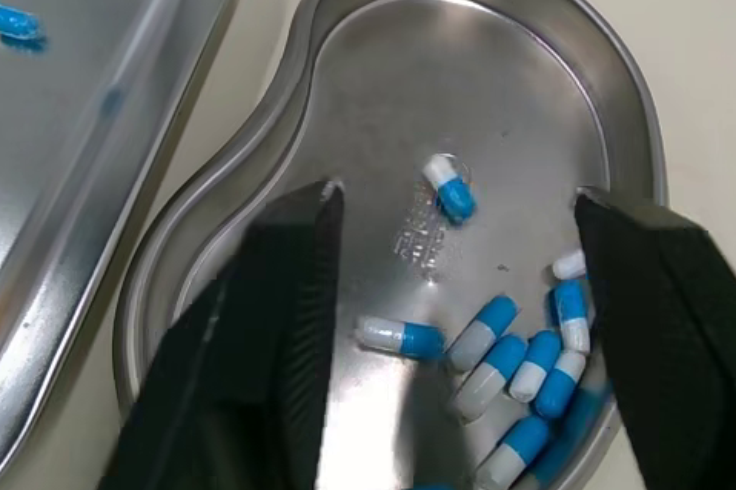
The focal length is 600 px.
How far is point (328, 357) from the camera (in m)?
0.087
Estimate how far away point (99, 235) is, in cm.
12.5
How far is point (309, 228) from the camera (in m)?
0.080
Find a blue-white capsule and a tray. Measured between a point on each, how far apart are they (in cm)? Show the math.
Blue-white capsule: at (411, 340), depth ≈ 14.7 cm
Tray: at (432, 45), depth ≈ 19.5 cm
Offset across the image ≈ 8.2 cm
Depth offset = 19.5 − 14.7 = 4.8 cm
Straight-line distance = √(offset across the image² + depth offset²) = √(8.2² + 4.8²) = 9.5 cm
